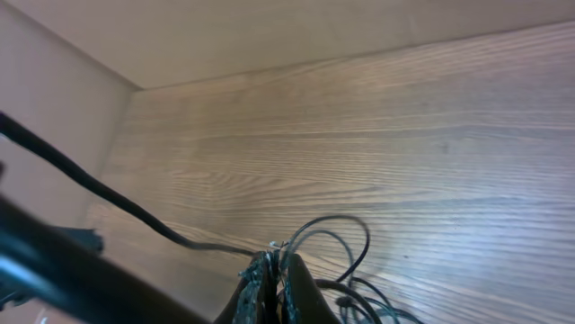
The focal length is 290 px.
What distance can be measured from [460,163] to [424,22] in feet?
0.752

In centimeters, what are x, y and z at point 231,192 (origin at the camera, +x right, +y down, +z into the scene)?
(-11.1, 6.5, 60.2)

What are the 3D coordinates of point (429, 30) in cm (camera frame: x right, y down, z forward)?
(23.3, -21.1, 46.9)

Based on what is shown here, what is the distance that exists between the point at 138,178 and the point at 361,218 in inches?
24.21

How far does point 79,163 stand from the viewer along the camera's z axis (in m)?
0.857

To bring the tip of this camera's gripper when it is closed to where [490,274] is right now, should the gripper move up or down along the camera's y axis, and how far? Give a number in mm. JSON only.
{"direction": "down", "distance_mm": 103}

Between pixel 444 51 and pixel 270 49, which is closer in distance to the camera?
pixel 444 51

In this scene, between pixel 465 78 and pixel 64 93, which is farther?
pixel 64 93

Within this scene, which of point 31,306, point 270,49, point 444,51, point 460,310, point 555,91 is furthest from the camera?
point 31,306

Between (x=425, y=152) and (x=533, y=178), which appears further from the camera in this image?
(x=425, y=152)

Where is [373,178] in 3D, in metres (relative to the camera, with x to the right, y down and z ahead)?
(0.140, 0.029, 0.462)

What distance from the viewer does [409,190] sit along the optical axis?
42.8cm

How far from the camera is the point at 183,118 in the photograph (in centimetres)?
77.6

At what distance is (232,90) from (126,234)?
450 mm

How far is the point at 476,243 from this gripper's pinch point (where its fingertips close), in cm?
37.0

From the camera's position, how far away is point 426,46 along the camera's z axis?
1.615 ft

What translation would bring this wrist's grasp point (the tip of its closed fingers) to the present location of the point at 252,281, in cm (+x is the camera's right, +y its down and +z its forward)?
(-0.8, -0.5, -2.3)

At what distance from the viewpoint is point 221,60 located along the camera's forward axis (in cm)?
68.7

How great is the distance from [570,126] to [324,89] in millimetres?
361

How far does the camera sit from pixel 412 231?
0.407 metres

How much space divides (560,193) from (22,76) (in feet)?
3.619

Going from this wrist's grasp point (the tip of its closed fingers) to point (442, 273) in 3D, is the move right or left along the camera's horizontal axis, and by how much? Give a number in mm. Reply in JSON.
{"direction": "right", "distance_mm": 204}

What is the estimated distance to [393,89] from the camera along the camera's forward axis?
49.6 centimetres

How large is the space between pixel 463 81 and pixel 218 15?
0.436m

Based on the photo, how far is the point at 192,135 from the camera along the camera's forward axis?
0.730 m

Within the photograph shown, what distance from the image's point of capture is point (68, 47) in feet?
2.667

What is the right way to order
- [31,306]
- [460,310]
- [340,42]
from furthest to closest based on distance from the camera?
[31,306], [340,42], [460,310]
